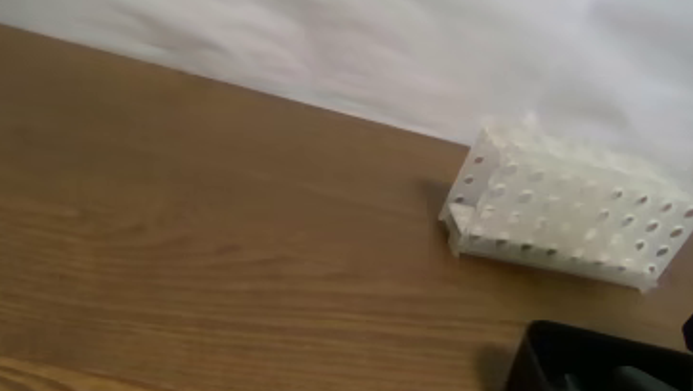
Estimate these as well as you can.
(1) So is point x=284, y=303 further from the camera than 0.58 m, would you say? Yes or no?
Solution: no
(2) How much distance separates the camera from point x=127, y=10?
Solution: I'd estimate 0.576 m.
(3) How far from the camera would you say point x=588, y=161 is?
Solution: Around 0.480 m.
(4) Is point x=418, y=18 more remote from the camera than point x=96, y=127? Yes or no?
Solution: yes
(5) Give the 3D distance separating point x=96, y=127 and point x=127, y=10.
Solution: The distance is about 0.162 m.
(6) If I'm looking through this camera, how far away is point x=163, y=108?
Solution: I'd say 0.537 m.
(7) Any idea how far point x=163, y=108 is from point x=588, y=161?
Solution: 0.351 m
